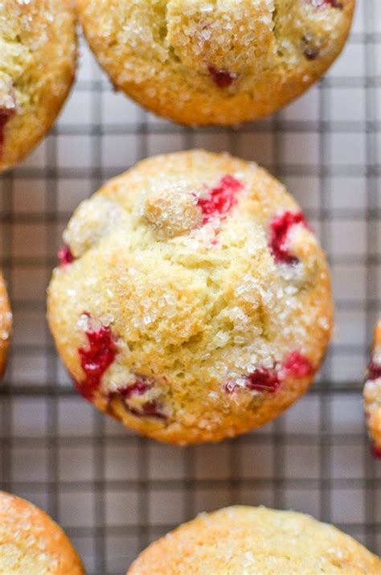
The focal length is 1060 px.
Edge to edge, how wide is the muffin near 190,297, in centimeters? 7.4 centimeters, roughly.
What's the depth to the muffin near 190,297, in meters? Roughly 0.263 meters.
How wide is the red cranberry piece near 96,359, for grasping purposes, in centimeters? 0.9 centimeters wide.
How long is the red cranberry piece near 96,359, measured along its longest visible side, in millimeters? Approximately 19 millimeters.
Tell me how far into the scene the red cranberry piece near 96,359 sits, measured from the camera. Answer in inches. 10.8 inches, roughly.
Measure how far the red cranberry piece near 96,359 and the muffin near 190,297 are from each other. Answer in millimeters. About 31 millimeters.
